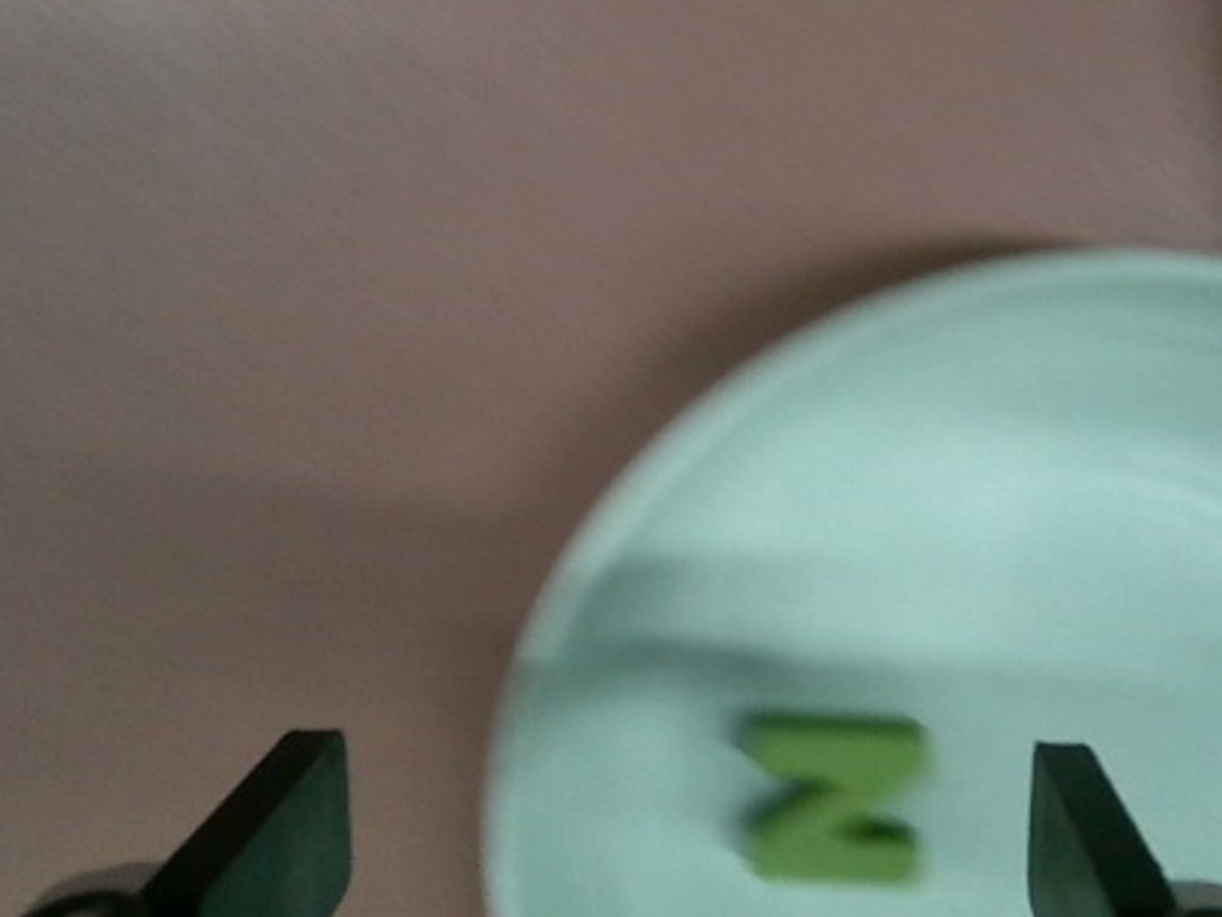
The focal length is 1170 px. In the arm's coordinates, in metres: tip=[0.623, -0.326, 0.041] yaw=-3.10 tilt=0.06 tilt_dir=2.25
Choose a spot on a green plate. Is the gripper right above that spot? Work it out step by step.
Green plate: at (1184, 516)
Spot straight below the gripper: (696, 684)
Offset right in the picture: about 0.085 m
Offset up in the picture: about 0.027 m
Picture right, in the arm's axes = (cos(yaw), sin(yaw)) = (cos(-3.10), sin(-3.10)) = (-0.999, -0.042)
Picture up, in the arm's axes = (-sin(yaw), cos(yaw)) = (0.042, -0.999)
Move = offset right * picture right + offset up * picture up = 0.085 * (-0.999, -0.042) + 0.027 * (0.042, -0.999) = (-0.084, -0.031) m
Target = tip + move = (0.623, -0.326) + (-0.084, -0.031) = (0.539, -0.357) m
Distance to move = sqrt((-0.084)^2 + (-0.031)^2) = 0.090 m
Lined up (within 0.02 m)? 0.090 >= 0.02, so no
